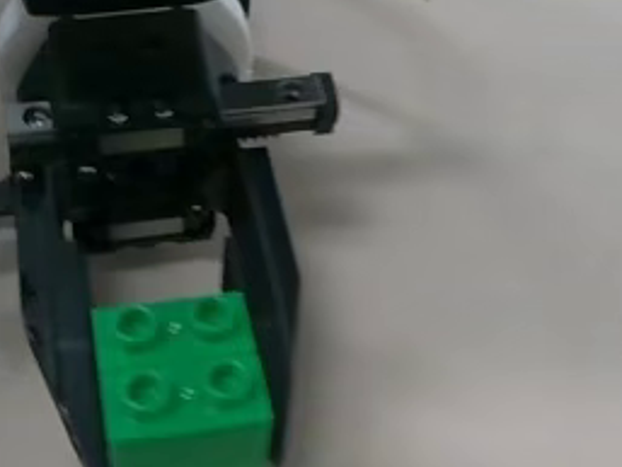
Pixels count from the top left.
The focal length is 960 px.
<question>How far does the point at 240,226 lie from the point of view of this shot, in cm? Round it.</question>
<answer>That's 22 cm.</answer>
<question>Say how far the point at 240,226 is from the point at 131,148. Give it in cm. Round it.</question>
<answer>About 3 cm, straight-line.</answer>
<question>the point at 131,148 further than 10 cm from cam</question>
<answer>Yes.</answer>
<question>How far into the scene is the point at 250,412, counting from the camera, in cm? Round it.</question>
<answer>18 cm from the camera.</answer>
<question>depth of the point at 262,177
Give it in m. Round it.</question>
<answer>Estimated at 0.22 m.</answer>
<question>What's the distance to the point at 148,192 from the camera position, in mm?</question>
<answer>229 mm from the camera.</answer>
